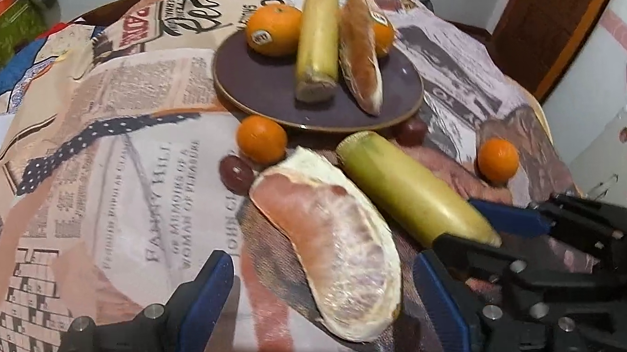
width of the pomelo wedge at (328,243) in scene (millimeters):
49
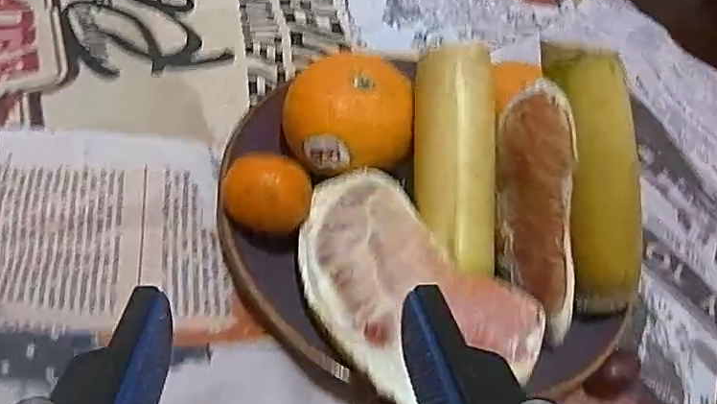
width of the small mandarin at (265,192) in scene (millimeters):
34
